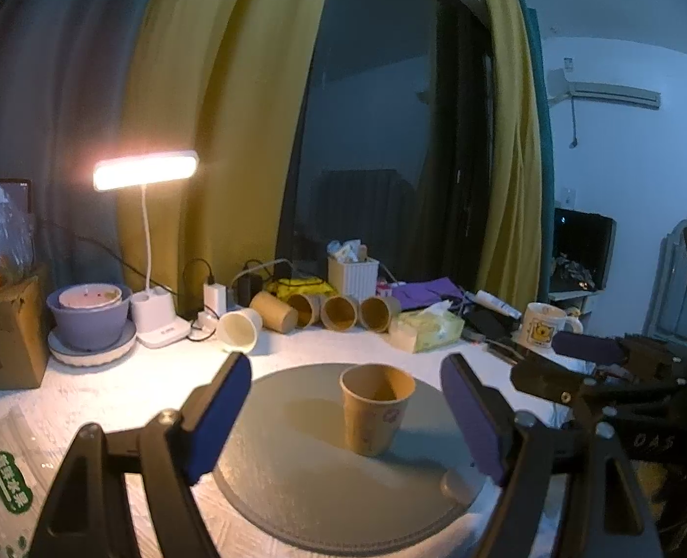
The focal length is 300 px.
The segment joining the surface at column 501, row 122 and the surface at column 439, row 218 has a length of 0.527 m.
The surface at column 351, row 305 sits 0.598 m from the camera.
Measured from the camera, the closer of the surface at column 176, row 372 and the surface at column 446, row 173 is the surface at column 176, row 372.
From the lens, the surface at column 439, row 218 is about 1.275 m away.
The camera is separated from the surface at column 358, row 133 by 0.873 m.
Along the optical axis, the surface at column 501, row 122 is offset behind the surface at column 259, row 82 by 0.539 m.
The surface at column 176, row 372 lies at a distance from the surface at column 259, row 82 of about 0.540 m.
